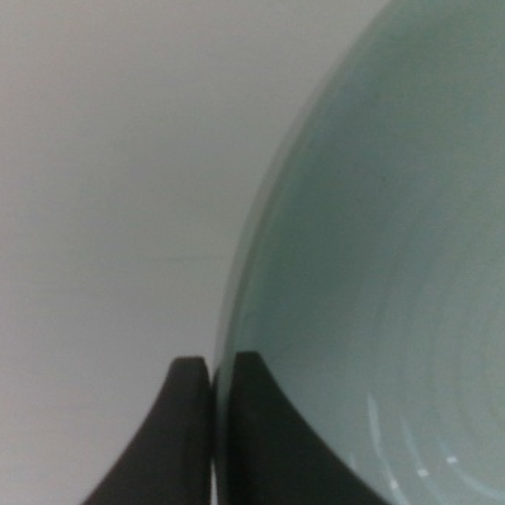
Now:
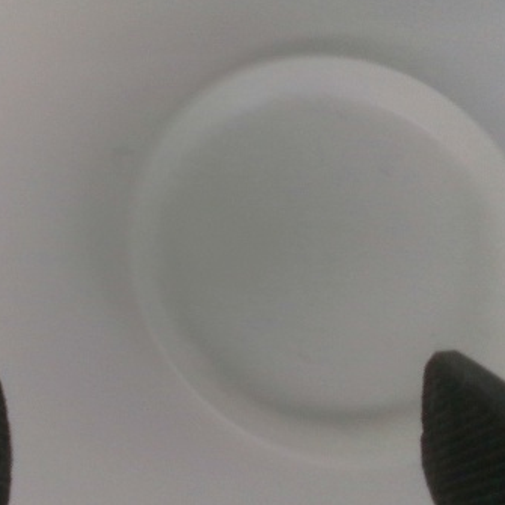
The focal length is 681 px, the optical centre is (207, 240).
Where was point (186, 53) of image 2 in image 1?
out of view
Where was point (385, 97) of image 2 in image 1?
out of view
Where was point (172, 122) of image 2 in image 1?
out of view
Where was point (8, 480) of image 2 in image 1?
on the gripper
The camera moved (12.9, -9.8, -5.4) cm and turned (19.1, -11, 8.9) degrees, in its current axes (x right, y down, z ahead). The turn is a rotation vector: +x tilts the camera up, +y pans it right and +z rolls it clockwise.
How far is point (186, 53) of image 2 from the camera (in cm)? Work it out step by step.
In image 1: out of view, so can't triangulate
Estimated depth ≈ 35.6 cm
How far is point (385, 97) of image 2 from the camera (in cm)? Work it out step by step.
In image 1: out of view, so can't triangulate
Estimated depth ≈ 35.1 cm
